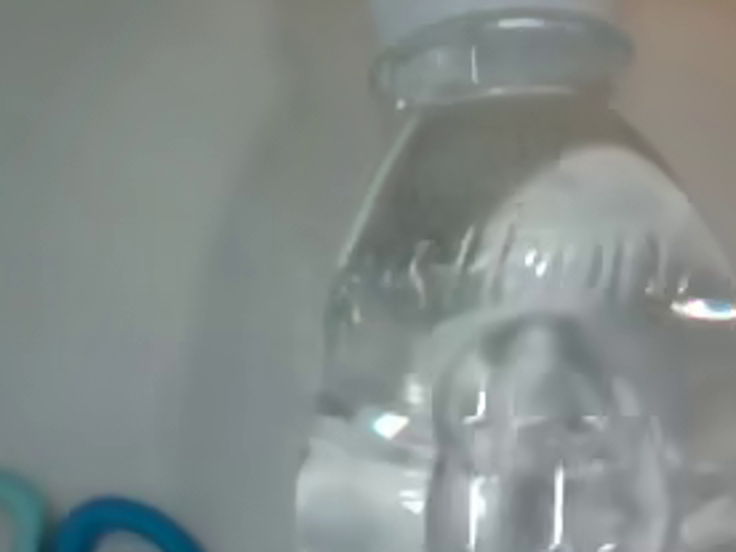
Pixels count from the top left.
<question>closer one? the spot at [97, 550] / the spot at [486, 334]</question>
<answer>The spot at [486, 334] is the nearer one.</answer>
<question>Which has more distance from the camera: the spot at [385, 433] or the spot at [300, 126]?</question>
<answer>It would be the spot at [300, 126].</answer>
<question>The spot at [732, 241] — depth (centimetres)? Round it.</question>
<answer>Roughly 23 centimeters.</answer>
<question>Is the spot at [492, 388] in front of the spot at [230, 54], as seen from the camera? Answer yes or no.</question>
<answer>Yes.</answer>
